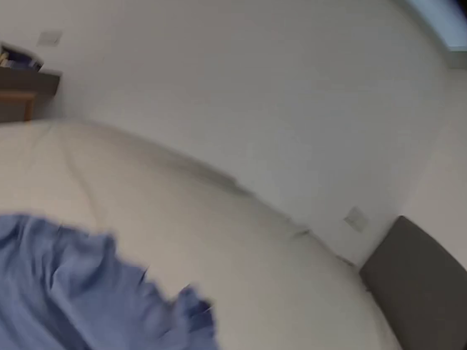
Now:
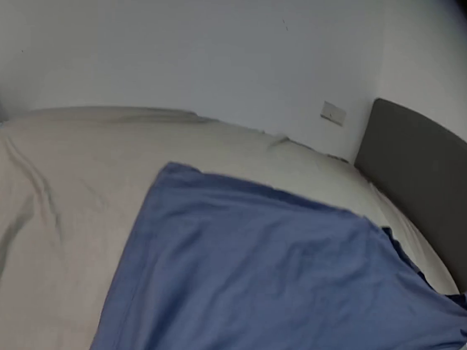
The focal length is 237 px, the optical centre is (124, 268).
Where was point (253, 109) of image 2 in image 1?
[287, 195]
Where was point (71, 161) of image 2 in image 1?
[125, 192]
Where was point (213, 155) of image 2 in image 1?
[246, 232]
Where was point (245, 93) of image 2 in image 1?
[285, 177]
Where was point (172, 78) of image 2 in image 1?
[227, 141]
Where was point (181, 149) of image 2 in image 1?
[220, 216]
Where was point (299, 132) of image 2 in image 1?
[320, 228]
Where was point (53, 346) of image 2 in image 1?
out of view
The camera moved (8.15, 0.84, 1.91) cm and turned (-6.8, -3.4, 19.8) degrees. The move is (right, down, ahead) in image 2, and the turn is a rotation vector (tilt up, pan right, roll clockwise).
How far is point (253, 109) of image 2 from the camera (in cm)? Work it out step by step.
Same point in image 1: (287, 195)
Lens distortion: too large to triangulate
Estimated depth ~ 93.9 cm
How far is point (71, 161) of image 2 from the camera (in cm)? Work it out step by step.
Same point in image 1: (125, 192)
Lens distortion: too large to triangulate
Estimated depth ~ 50.0 cm
